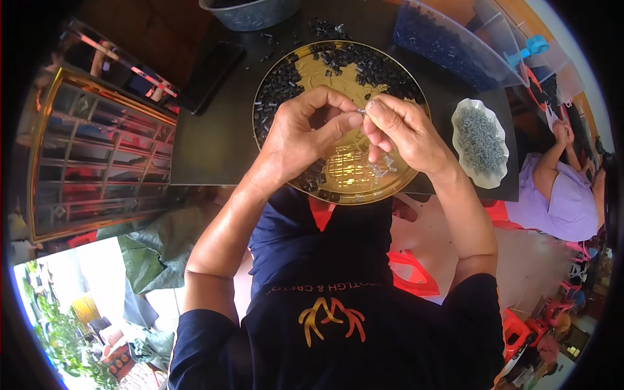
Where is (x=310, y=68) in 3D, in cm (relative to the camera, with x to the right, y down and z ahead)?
(-0.8, -23.6, 29.4)

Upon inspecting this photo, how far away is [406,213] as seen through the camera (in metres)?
1.012

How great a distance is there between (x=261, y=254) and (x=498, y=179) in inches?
22.58

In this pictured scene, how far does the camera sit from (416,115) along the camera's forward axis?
17.1 cm

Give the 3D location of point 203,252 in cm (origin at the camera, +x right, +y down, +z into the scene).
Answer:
(-16.2, 7.2, 25.3)

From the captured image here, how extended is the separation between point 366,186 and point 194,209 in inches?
26.12

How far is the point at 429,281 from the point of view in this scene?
2.286ft

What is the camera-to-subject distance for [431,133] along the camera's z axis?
6.90 inches

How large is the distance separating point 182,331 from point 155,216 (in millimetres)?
608

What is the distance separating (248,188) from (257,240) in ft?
0.918

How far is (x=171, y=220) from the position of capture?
0.602 m

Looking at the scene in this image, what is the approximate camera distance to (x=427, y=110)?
0.296m

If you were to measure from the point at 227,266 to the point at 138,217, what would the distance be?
2.048 feet

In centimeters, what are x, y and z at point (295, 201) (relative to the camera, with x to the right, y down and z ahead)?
(-4.6, -0.4, 47.0)

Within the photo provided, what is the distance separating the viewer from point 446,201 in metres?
0.241

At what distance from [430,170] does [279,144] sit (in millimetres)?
163

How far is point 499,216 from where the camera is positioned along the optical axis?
24.31 inches

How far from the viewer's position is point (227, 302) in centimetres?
25.6
